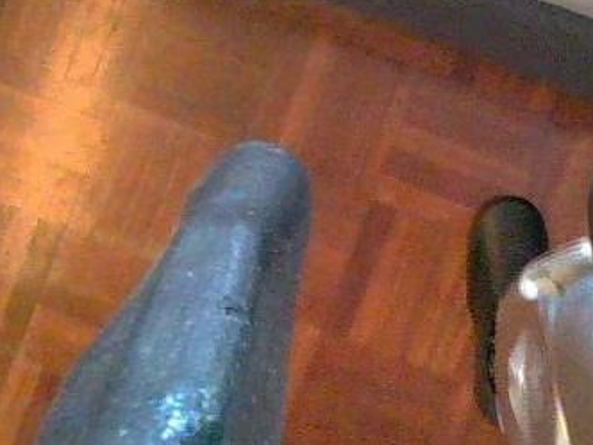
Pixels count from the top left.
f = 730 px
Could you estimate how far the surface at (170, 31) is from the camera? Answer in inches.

27.6 inches.

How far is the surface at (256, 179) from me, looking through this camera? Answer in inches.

3.6 inches.

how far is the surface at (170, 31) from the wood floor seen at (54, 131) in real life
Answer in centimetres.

15.3 centimetres.

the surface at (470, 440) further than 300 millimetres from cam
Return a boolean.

True

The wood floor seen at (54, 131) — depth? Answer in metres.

0.740 metres.

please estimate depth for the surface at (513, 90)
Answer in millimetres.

638 millimetres.

